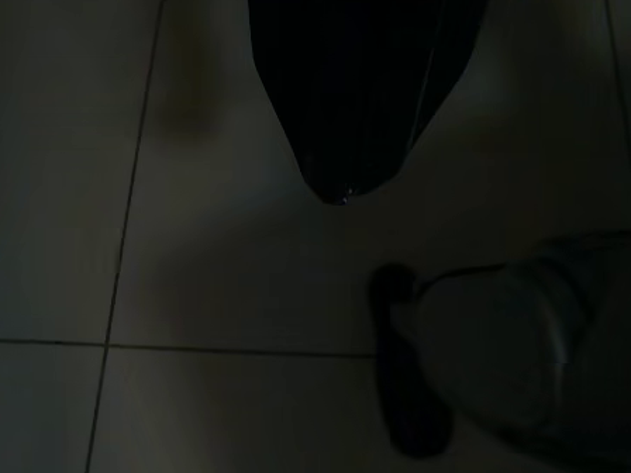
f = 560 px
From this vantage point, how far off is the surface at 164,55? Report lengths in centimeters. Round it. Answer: Looks like 73 cm.
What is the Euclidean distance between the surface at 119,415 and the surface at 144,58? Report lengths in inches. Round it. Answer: It comes to 18 in.
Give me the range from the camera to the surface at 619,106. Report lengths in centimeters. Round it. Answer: The camera is 70 cm from the surface at 619,106.
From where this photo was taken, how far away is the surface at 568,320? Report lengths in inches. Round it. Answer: Estimated at 8 in.
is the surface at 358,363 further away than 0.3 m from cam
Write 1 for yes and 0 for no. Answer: 1
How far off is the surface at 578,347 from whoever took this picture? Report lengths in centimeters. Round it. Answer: Depth: 19 cm.
